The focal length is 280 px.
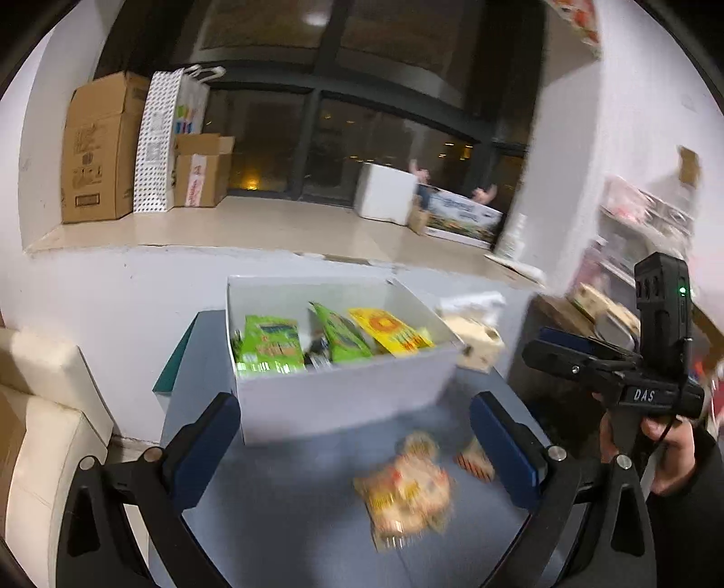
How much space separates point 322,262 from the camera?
50.5 cm

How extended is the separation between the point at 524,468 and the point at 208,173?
0.828 metres

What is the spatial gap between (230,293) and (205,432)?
34.8 cm

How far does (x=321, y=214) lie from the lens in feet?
2.610

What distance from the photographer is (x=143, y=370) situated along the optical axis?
52.0 cm

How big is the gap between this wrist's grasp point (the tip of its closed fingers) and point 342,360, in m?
0.191

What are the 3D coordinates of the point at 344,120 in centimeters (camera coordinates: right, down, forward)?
(-4.6, -69.3, 82.5)

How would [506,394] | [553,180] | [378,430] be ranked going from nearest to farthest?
1. [378,430]
2. [506,394]
3. [553,180]

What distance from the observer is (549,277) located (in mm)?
716

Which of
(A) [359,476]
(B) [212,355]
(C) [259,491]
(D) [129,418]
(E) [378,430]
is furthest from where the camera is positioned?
(D) [129,418]

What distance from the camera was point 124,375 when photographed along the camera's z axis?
51.0cm

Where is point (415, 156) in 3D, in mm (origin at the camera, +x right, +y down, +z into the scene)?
(231, -615, 955)

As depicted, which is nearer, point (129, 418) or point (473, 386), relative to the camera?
point (473, 386)

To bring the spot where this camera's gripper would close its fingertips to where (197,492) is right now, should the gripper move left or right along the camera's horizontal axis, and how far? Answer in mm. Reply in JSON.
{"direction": "left", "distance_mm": 50}

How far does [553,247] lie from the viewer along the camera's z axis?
0.695 metres

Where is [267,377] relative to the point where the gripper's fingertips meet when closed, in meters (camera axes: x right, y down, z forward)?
(-0.079, 0.023, 0.104)

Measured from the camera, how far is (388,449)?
32.4 cm

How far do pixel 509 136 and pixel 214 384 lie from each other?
4.264 feet

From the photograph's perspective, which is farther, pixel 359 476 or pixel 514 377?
pixel 514 377

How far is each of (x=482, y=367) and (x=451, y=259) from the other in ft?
0.996

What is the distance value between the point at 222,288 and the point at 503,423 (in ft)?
1.657

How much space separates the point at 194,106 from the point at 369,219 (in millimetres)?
701

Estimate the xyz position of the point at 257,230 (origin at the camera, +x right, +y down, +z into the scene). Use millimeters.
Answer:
(-215, -178, 555)

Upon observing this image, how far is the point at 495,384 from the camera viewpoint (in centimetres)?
48.2

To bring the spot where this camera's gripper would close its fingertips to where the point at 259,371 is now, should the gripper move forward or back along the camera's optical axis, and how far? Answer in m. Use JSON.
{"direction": "forward", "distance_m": 0.136}

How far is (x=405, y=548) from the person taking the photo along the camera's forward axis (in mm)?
209

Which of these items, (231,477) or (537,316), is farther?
(537,316)
